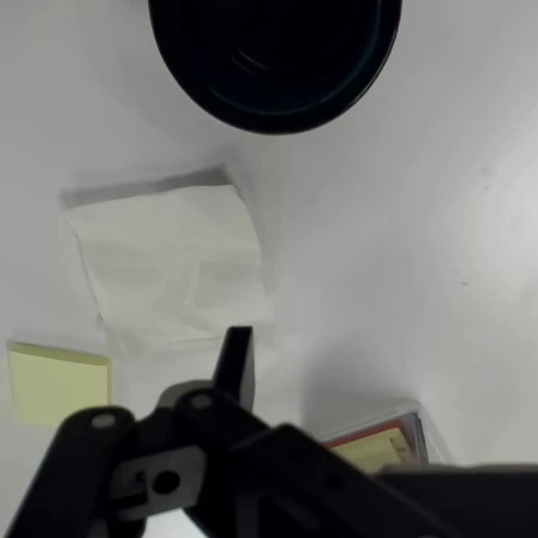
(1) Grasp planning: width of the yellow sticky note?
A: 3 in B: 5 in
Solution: A
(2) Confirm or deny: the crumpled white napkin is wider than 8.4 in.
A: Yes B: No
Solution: B
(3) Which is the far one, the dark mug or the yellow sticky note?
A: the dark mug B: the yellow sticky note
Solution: B
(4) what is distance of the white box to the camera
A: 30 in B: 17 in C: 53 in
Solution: B
